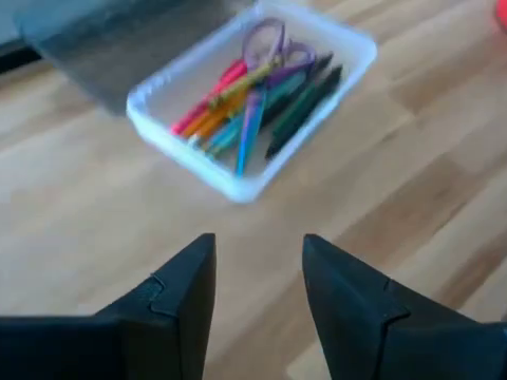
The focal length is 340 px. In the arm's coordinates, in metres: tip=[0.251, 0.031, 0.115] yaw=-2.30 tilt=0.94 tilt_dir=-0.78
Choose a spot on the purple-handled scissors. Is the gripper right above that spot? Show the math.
Purple-handled scissors: pixel (268, 44)
Going straight down, the gripper lands at: (237, 334)
Error right in the image: about 0.035 m
Error up in the image: about 0.294 m
Image right, in the arm's axes = (cos(yaw), sin(yaw)) = (cos(-2.30), sin(-2.30)) = (-0.666, -0.746)
Image up, in the arm's axes = (-sin(yaw), cos(yaw)) = (0.746, -0.666)
Move = error right * image right + error up * image up = 0.035 * (-0.666, -0.746) + 0.294 * (0.746, -0.666) = (0.196, -0.222) m
New position = tip + move = (0.251, 0.031) + (0.196, -0.222) = (0.447, -0.191) m
Distance to move = sqrt(0.196^2 + (-0.222)^2) = 0.296 m
Lined up (within 0.02 m)? 0.296 >= 0.02, so no
